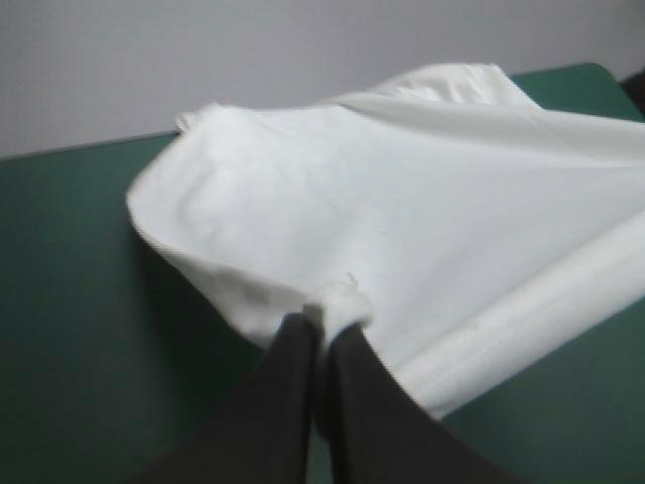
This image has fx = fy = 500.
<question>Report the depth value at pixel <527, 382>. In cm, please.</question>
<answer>46.6 cm</answer>
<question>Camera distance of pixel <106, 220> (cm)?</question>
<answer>43.3 cm</answer>
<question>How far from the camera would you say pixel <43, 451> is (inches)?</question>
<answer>13.4 in</answer>
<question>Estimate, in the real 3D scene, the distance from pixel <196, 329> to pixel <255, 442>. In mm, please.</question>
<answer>358 mm</answer>
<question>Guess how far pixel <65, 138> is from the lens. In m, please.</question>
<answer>0.471 m</answer>
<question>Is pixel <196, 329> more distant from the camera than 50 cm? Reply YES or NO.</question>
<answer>NO</answer>
